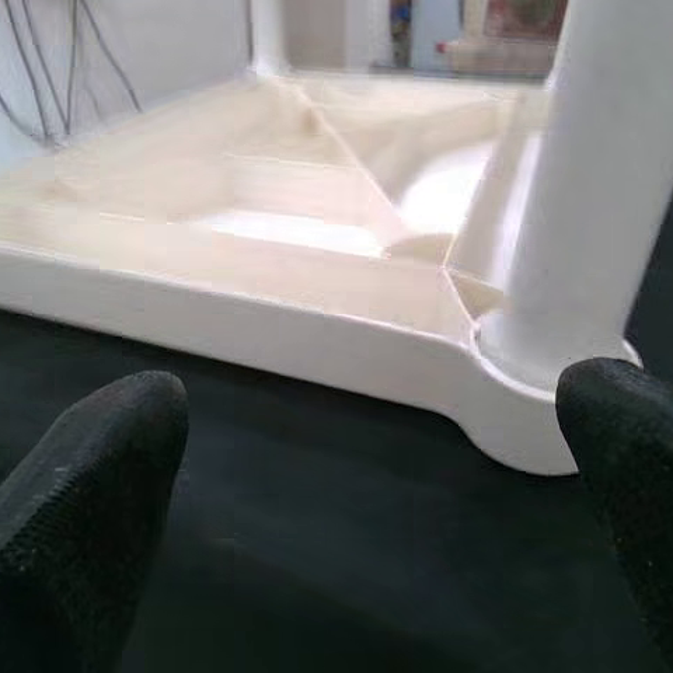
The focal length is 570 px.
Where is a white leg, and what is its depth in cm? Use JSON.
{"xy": [637, 63], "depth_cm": 12.7}
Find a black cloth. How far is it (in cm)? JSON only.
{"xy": [32, 589], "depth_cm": 5.8}
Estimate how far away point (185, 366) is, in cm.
22.2
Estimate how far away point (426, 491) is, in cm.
19.1
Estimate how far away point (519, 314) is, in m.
0.181
